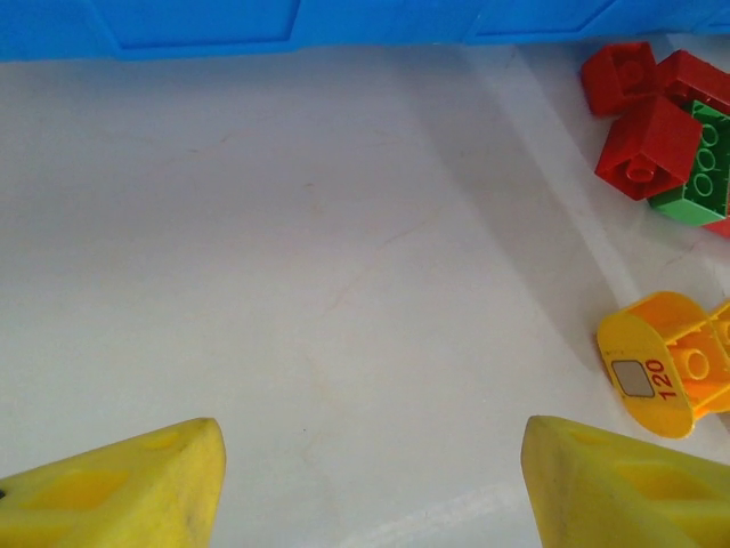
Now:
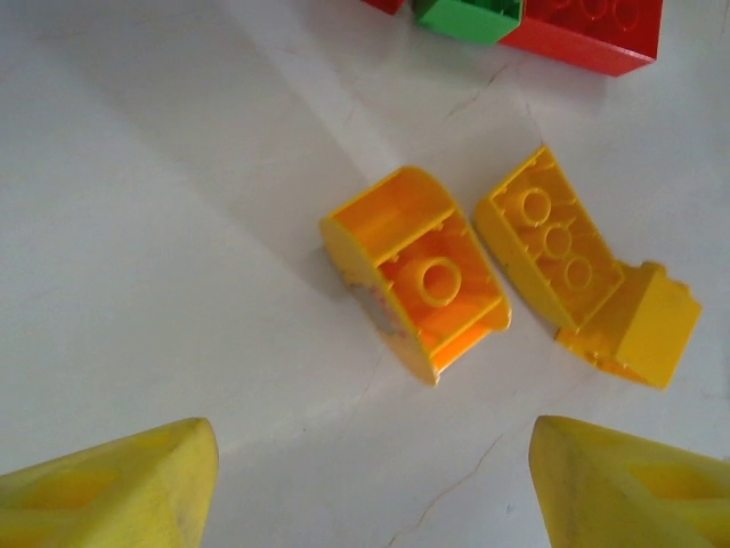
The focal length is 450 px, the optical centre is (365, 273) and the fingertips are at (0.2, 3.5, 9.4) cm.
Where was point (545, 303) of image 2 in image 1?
out of view
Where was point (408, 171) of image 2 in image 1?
[666, 294]
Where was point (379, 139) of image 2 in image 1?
[624, 273]
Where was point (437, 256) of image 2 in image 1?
[693, 348]
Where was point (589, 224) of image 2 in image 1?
out of view
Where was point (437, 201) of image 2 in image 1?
[694, 314]
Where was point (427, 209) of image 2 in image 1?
[685, 318]
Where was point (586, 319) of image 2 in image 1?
out of view
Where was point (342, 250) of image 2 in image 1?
[623, 336]
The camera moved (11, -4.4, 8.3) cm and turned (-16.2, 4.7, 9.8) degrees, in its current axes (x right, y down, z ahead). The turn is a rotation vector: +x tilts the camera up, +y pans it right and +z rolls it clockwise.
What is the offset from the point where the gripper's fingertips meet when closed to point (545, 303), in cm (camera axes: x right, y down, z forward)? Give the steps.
Same point in image 1: out of view, so can't triangulate
Depth ≈ 16.9 cm
Right of the camera = (x - centre x) · depth / focal length = (545 - 365) · 16.9 / 450 = 6.8 cm
Down from the camera = (y - centre y) · depth / focal length = (303 - 273) · 16.9 / 450 = 1.1 cm
From the fingertips = (right, down, depth) - fingertips = (6.8, 1.1, 16.9) - (0.2, 3.5, 9.4) = (6.6, -2.4, 7.5) cm
If I closed now, would that point be between the fingertips? no
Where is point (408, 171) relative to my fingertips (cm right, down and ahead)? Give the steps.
Same point in image 1: (666, 294)
Lens distortion: small
Without the rotation = (666, 294) rotated by (16.2, -4.7, -9.8) degrees = (615, 119)
Shift in x = 615 - 408 = 207 px
Pixels from centre = 615 - 365 = 250 px
Depth = (focal length · move right - pixels from centre · move ahead) / shift = (450 · 11 - 250 · 8.3) / 207 = (4950 - 2075) / 207 = 2875 / 207 = 13.9 cm
Right of the camera = (x - centre x) · depth / focal length = (408 - 365) · 13.9 / 450 = 1.3 cm
Down from the camera = (y - centre y) · depth / focal length = (171 - 273) · 13.9 / 450 = -3.2 cm
From the fingertips = (right, down, depth) - fingertips = (1.3, -3.2, 13.9) - (0.2, 3.5, 9.4) = (1.1, -6.7, 4.5) cm
If I closed now, would that point be between the fingertips? no
